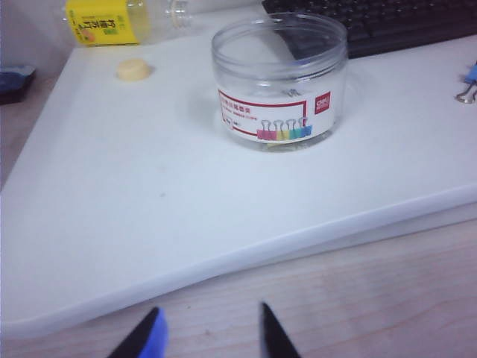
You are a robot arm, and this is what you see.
1. Find the depth of the white board seen at (150, 216).
Somewhere near 22.0 cm.
2. Does the white board seen at (150, 216) sit on the left-hand side of the gripper in this picture? (yes/no)
yes
